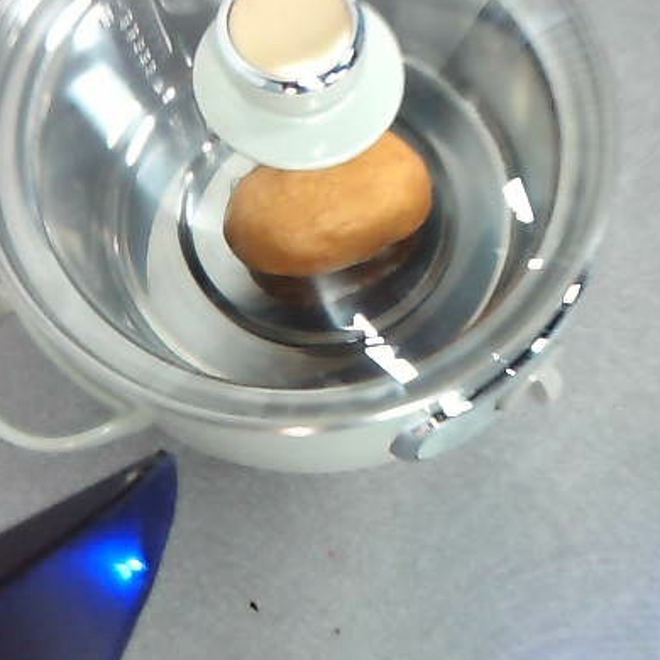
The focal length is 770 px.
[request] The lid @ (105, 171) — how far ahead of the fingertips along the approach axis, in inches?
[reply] I'd say 8.3 in.
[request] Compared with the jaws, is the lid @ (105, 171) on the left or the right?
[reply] From what I can see, left.
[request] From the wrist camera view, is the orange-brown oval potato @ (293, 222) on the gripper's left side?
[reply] Yes.
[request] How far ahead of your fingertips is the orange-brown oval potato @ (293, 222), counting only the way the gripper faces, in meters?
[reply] 0.179 m along the approach axis.
